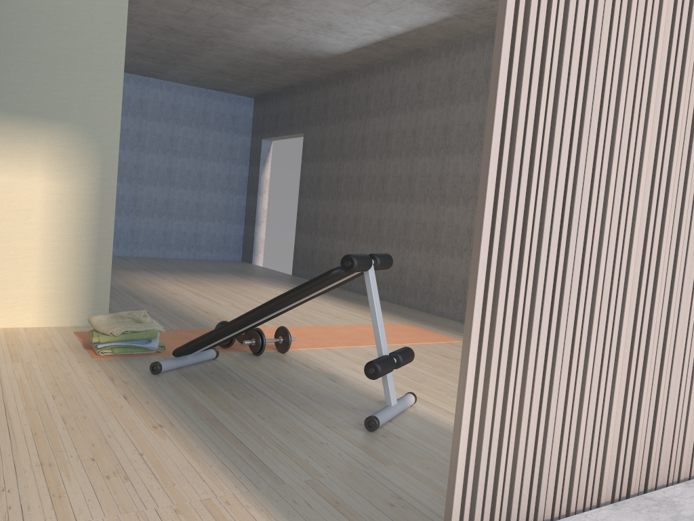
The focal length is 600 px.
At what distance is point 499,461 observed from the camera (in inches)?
51.2

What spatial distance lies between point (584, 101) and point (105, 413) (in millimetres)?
2188

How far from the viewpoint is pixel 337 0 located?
17.1 ft

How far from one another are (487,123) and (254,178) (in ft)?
29.8

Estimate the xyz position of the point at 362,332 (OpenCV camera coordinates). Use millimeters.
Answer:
(123, 577, 4851)

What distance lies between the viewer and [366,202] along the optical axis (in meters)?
7.23

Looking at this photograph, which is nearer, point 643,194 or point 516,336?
point 516,336

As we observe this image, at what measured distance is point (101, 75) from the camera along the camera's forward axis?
4.03m

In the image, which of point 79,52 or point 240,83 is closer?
point 79,52

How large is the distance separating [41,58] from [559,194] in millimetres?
3677

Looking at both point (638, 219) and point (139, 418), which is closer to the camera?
point (638, 219)

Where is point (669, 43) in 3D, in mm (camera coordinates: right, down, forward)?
(793, -533, 1476)

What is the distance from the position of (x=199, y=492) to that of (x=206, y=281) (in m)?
5.43

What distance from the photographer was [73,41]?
392 cm

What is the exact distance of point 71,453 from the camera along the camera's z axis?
2107 millimetres

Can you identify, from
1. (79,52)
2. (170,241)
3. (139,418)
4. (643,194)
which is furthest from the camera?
(170,241)

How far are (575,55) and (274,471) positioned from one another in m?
1.62

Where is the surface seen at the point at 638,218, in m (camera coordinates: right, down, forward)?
(0.71, -0.10, 1.46)

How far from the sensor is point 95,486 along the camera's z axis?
188cm

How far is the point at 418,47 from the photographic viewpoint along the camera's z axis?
636 cm

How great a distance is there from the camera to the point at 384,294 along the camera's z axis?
6.86 meters

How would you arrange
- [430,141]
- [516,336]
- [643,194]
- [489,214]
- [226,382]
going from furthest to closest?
[430,141], [226,382], [643,194], [516,336], [489,214]

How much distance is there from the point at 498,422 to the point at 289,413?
1.61 metres
